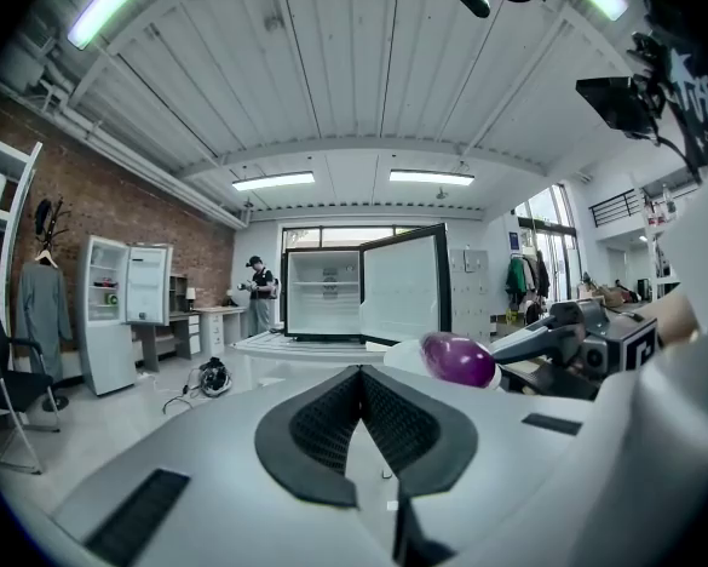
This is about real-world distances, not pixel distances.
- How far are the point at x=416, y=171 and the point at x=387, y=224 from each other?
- 1.86 m.
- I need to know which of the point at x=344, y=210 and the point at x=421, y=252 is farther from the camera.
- The point at x=344, y=210.
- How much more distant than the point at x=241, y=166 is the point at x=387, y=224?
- 1.69 m.
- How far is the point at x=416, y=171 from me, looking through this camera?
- 2.08 m.
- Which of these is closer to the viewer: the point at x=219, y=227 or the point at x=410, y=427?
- The point at x=410, y=427.
